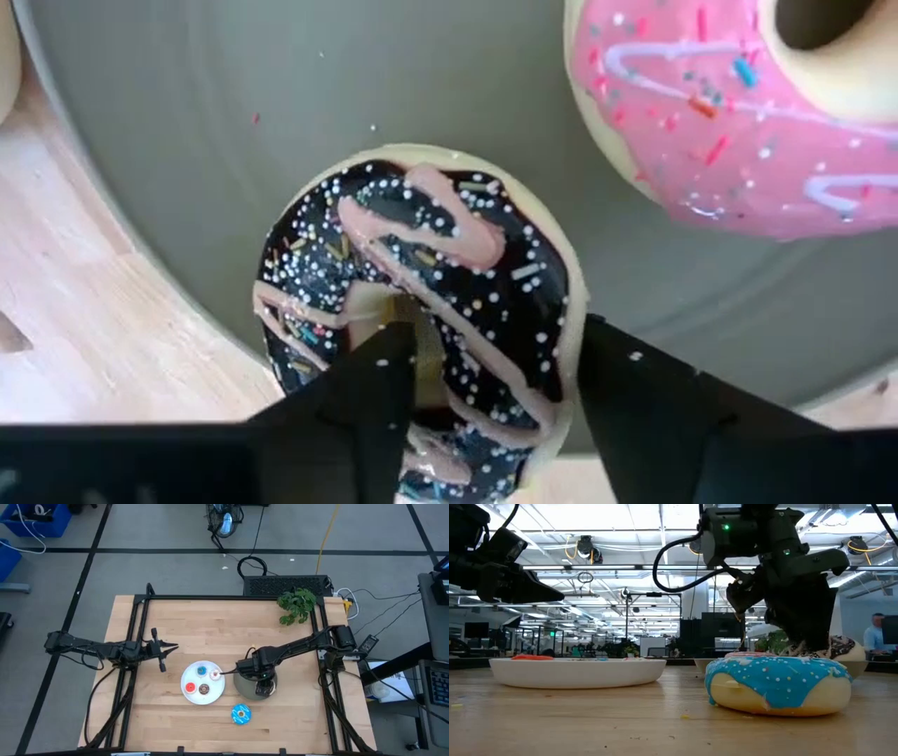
### Where is the grey plate @ x=183, y=126 left-right relative to the gripper fingers, and how far?
7.7 cm to the left, roughly.

### From the hand camera, give the grey plate @ x=183, y=126's vertical offset from the gripper centerline.
Target offset 4.6 cm up.

### How far off is the pink donut @ x=729, y=97 from the hand's fingertips?
I estimate 6.8 cm.

### Find the distance between the grey plate @ x=183, y=126 and the camera.
It's about 11.1 cm away.

